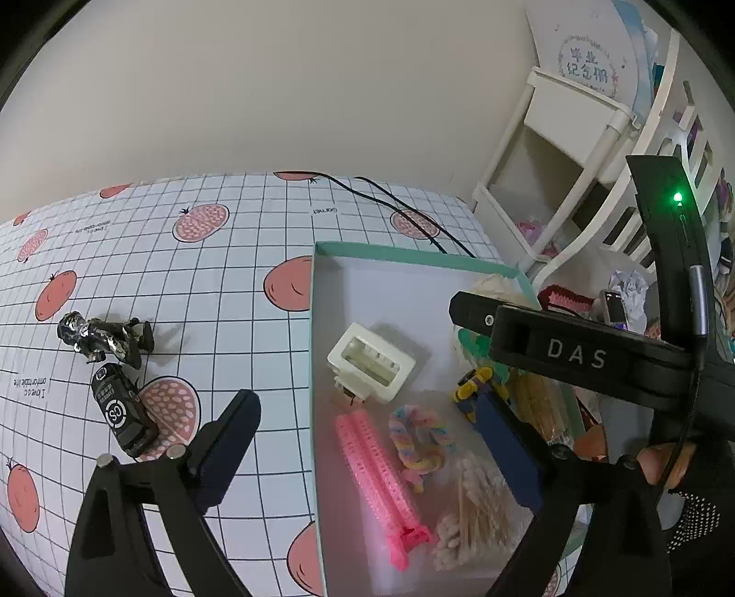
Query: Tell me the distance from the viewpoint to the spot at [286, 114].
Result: The depth of the spot at [286, 114] is 33.6 cm.
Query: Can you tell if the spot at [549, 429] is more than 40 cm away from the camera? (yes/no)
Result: no
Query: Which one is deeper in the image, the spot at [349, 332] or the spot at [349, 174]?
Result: From the camera's viewpoint, the farther of the spot at [349, 174] and the spot at [349, 332] is the spot at [349, 174].
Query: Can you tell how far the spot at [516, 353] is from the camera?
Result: Looking through the camera, the spot at [516, 353] is about 8.8 cm away.
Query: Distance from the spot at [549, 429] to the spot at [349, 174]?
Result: The distance from the spot at [349, 174] to the spot at [549, 429] is 46.1 cm.
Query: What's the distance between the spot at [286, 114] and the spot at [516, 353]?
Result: The 3D distance between the spot at [286, 114] and the spot at [516, 353] comes to 43.8 cm.
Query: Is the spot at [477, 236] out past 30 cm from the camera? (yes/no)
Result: yes
